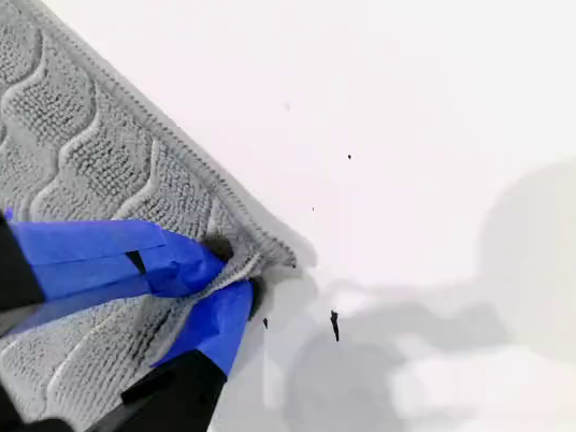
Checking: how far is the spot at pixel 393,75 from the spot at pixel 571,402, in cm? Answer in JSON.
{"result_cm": 9.8}
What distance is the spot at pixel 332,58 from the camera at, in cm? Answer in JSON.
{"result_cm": 14.2}
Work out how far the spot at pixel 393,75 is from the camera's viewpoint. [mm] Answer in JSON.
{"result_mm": 137}
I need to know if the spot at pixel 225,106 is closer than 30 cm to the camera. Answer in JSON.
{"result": true}
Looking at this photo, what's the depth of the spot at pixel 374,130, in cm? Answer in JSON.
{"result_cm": 13.9}
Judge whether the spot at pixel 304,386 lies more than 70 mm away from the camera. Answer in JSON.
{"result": true}
